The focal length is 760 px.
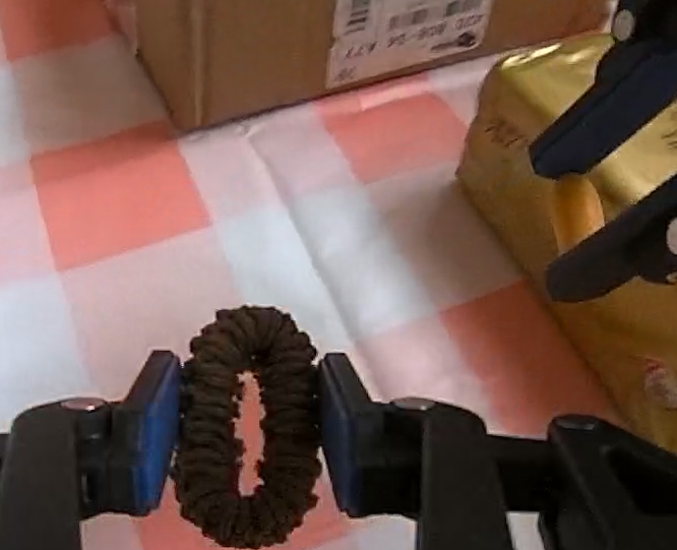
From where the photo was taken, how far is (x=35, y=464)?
85 millimetres

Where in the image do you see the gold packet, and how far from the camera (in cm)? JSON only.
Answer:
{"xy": [615, 338], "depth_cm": 22.1}

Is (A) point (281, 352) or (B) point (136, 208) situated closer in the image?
(A) point (281, 352)

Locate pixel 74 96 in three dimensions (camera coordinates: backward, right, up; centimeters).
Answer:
(-28.0, -10.4, 7.0)

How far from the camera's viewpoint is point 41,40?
29.7cm

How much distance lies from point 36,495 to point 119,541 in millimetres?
128

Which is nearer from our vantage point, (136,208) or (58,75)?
(136,208)

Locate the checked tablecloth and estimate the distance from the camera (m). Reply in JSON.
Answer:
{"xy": [157, 207], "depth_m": 0.255}

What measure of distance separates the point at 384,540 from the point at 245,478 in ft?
0.139

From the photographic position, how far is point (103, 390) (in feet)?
0.711

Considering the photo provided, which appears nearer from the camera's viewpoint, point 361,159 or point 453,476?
point 453,476

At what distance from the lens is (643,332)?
0.685 feet

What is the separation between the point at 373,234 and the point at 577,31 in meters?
0.163

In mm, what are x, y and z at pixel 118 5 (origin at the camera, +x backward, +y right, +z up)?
(-291, -90, 111)

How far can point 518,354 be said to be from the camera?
24.1cm

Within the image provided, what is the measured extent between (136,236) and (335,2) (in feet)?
0.346

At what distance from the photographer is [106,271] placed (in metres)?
0.239

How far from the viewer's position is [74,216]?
0.249m

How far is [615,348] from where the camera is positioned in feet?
0.733
